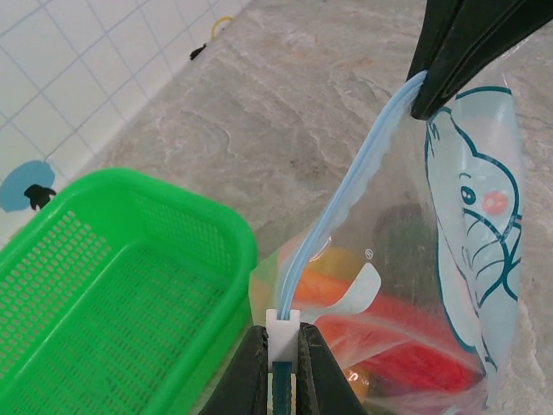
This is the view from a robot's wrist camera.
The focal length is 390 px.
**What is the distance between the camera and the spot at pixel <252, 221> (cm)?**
It's roughly 45.6 centimetres from the lens.

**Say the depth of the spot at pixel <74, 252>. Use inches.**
17.2 inches or so.

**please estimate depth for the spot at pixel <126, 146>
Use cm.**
Depth: 61.8 centimetres.

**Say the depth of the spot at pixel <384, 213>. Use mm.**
Estimated at 145 millimetres.

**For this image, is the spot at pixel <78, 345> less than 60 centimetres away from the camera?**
Yes

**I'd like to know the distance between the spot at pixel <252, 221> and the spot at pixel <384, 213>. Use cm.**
About 31.8 centimetres.

